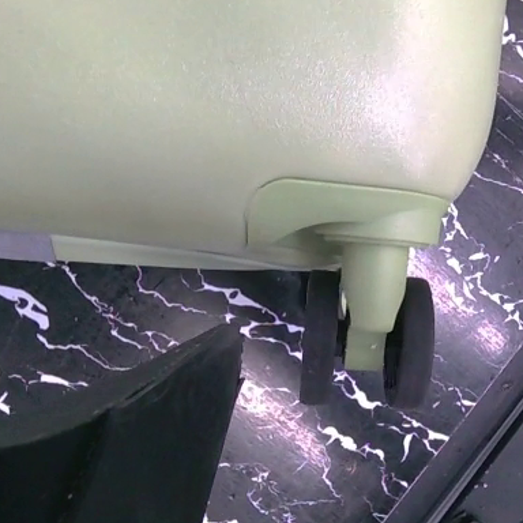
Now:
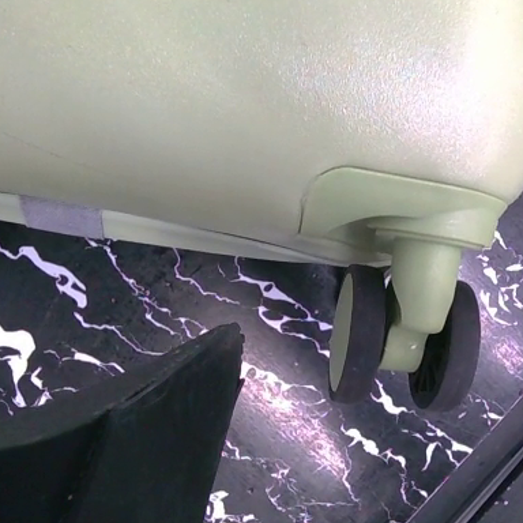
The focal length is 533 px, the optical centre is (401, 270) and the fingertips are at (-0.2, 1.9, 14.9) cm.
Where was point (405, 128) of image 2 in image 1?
[339, 137]
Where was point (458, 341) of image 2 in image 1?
[412, 339]
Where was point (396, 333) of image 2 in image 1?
[353, 334]
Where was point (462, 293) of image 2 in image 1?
[416, 290]
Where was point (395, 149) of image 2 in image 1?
[331, 157]
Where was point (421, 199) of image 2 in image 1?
[363, 204]
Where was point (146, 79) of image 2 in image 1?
[76, 105]
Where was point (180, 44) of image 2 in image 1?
[106, 69]
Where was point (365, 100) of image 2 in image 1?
[297, 112]
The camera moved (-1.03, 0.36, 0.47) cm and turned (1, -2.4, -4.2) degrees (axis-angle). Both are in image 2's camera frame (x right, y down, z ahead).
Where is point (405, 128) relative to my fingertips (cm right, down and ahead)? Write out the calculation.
Match in image 1: (339, 137)
Lens distortion: small
Without the rotation = (339, 137) rotated by (-1, 2.4, 4.2) degrees = (371, 144)
Parallax in x = 371 - 405 = -34 px
Pixels from centre = 371 - 401 = -30 px
Depth = (focal length * move right - pixels from centre * move ahead) / parallax = (533 * (-1.03) - (-30) * 0.47) / (-34) = (-548.99 - (-14.1)) / (-34) = -534.89 / (-34) = 15.7 cm
Right of the camera = (x - centre x) * depth / focal length = (405 - 401) * 15.7 / 533 = 0.1 cm
Down from the camera = (y - centre y) * depth / focal length = (128 - 270) * 15.7 / 533 = -4.2 cm
From the fingertips = (right, down, depth) - fingertips = (0.1, -4.2, 15.7) - (-0.2, 1.9, 14.9) = (0.3, -6.1, 0.8) cm
Is that point where the fingertips would close? no
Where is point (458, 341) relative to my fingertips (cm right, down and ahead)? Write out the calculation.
Match in image 1: (412, 339)
Lens distortion: small
Without the rotation = (412, 339) rotated by (-1, 2.4, 4.2) degrees = (429, 350)
Parallax in x = 429 - 458 = -29 px
Pixels from centre = 429 - 401 = 28 px
Depth = (focal length * move right - pixels from centre * move ahead) / parallax = (533 * (-1.03) - 28 * 0.47) / (-29) = (-548.99 - 13.16) / (-29) = -562.15 / (-29) = 19.4 cm
Right of the camera = (x - centre x) * depth / focal length = (458 - 401) * 19.4 / 533 = 2.1 cm
Down from the camera = (y - centre y) * depth / focal length = (341 - 270) * 19.4 / 533 = 2.6 cm
From the fingertips = (right, down, depth) - fingertips = (2.1, 2.6, 19.4) - (-0.2, 1.9, 14.9) = (2.3, 0.7, 4.5) cm
Is that point where the fingertips would close? no
